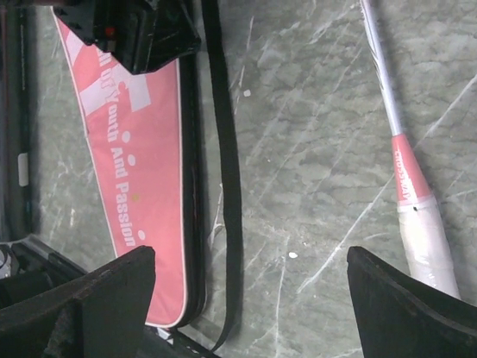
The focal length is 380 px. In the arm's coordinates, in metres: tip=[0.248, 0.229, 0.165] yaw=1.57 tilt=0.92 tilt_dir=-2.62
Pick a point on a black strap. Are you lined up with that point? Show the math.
Black strap: pixel (229, 204)
Spot straight below the gripper: (369, 210)
Error right in the image ~ -0.128 m
Error up in the image ~ -0.002 m
Image right, in the arm's axes = (cos(yaw), sin(yaw)) = (cos(1.57), sin(1.57)) = (0.001, 1.000)
Image up, in the arm's axes = (-sin(yaw), cos(yaw)) = (-1.000, 0.001)
Move = error right * image right + error up * image up = -0.128 * (0.001, 1.000) + (-0.002) * (-1.000, 0.001) = (0.002, -0.128) m
New position = tip + move = (0.248, 0.229) + (0.002, -0.128) = (0.250, 0.101) m
Distance to move = sqrt(0.002**2 + (-0.128)**2) = 0.128 m
Lined up (within 0.02 m)? 0.128 >= 0.02, so no
